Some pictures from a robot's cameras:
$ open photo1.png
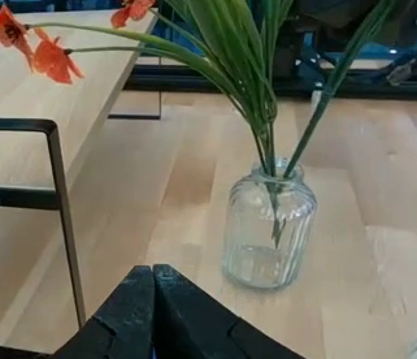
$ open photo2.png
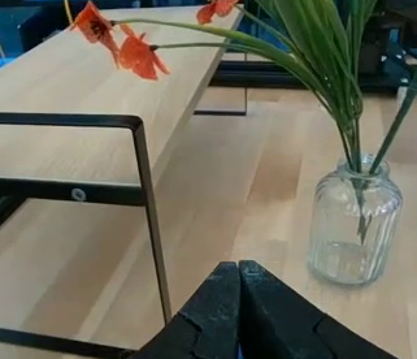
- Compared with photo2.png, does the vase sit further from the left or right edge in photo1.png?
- right
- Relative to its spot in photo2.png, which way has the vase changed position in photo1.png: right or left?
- left
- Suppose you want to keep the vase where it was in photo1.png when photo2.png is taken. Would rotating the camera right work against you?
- no
